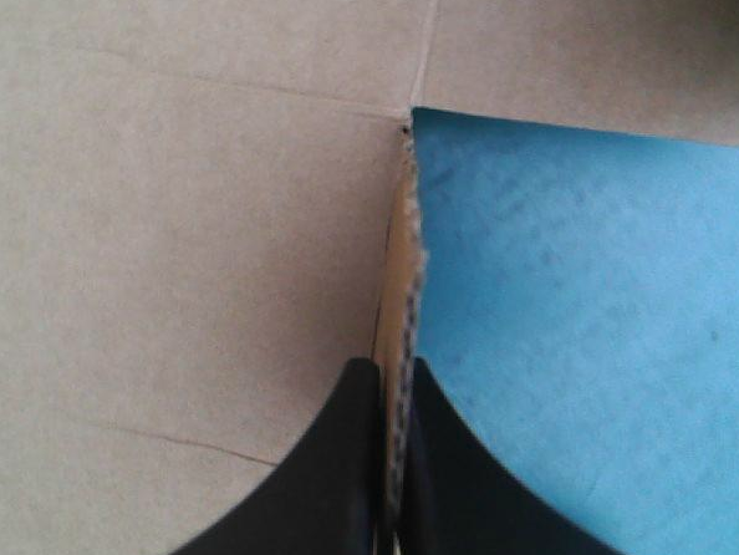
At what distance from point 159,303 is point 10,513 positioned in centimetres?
8.6

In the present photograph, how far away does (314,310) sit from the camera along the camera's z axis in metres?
0.188

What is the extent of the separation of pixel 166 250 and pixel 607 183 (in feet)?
0.430

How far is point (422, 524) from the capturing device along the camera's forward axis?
2.76 inches

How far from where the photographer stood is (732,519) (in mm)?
193

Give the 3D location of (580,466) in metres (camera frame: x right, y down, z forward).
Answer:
(0.065, 0.058, 0.193)

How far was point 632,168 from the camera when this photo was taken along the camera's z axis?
0.172 meters

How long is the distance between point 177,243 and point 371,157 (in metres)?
0.064

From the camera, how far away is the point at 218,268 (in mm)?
187

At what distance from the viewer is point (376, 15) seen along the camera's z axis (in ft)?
0.563

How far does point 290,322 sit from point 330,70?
3.00 inches

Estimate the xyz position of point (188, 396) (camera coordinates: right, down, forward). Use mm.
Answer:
(-56, 37, 195)

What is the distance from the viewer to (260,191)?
0.598 feet

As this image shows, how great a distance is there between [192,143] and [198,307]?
0.163 feet

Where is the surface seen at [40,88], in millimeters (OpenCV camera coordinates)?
(-97, -55, 180)

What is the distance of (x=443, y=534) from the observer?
0.218ft

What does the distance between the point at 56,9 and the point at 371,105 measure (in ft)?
0.312

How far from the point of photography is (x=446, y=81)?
0.570 ft
